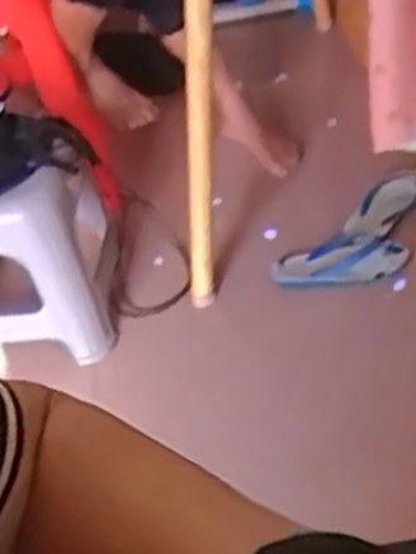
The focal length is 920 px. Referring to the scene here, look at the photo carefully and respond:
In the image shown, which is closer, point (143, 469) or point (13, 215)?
point (143, 469)

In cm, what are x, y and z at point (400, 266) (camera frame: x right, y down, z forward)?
(33.1, -1.7, 157.9)

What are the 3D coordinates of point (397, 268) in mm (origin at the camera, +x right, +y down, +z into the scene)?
(327, -15, 1581)

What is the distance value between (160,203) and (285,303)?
0.49 meters

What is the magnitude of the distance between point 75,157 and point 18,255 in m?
0.19

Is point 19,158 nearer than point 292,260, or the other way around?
point 19,158

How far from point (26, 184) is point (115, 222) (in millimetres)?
307

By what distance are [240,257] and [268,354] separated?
19.0cm

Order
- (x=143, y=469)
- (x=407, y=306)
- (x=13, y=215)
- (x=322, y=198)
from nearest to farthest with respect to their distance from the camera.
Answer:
(x=143, y=469) → (x=13, y=215) → (x=407, y=306) → (x=322, y=198)

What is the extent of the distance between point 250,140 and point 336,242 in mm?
312

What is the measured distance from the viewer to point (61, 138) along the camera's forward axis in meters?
1.46

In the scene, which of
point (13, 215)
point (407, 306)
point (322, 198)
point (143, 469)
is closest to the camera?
point (143, 469)

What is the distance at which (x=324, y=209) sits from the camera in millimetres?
1774

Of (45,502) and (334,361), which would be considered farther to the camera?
(334,361)

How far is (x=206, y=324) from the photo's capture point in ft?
5.33

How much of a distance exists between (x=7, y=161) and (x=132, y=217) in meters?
0.33

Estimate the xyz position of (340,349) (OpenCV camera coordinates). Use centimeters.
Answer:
(22.7, 12.5, 157.1)

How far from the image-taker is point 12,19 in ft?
4.93

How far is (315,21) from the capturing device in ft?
7.22

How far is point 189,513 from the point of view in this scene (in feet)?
1.03

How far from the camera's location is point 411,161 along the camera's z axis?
1.84 m

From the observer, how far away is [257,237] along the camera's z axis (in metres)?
1.70

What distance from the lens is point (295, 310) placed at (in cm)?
160.8
